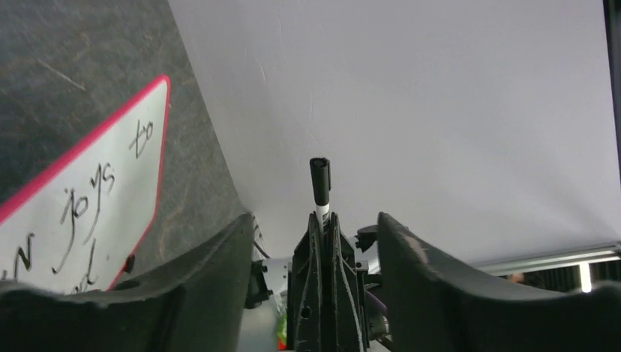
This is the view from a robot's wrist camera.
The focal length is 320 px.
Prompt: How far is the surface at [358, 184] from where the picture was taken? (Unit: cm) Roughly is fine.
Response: about 87 centimeters

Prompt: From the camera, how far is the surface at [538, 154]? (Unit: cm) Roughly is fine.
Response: about 76 centimeters

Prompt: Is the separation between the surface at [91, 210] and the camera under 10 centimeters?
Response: no

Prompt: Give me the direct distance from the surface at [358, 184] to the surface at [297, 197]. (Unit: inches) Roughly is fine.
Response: about 7 inches

